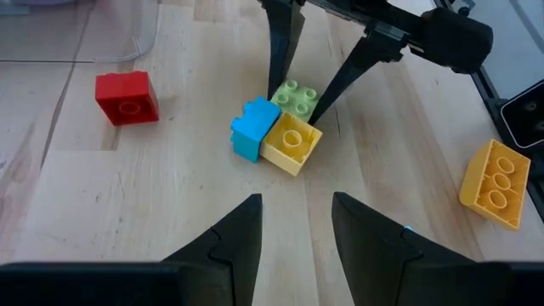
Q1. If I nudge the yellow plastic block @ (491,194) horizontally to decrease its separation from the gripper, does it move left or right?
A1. Left

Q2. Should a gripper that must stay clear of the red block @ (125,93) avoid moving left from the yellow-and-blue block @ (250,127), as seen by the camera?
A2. Yes

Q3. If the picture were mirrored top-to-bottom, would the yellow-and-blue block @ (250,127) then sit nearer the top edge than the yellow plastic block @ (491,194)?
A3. No

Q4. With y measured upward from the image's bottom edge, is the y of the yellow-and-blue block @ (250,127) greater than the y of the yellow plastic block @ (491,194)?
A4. Yes

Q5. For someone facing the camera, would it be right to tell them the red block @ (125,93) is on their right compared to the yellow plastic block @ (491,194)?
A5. Yes

